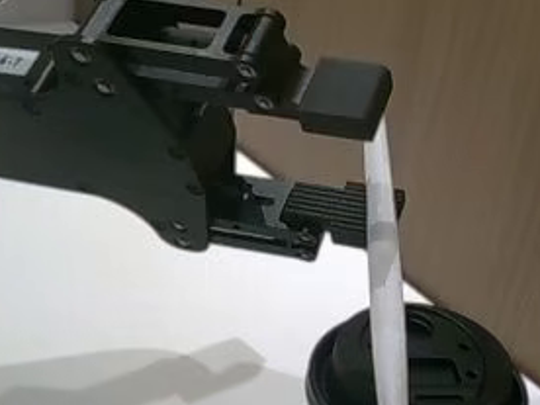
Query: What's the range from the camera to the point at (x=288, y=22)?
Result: about 600 millimeters
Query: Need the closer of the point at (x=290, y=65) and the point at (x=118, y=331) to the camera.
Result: the point at (x=290, y=65)
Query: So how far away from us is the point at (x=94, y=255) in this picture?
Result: about 525 millimeters
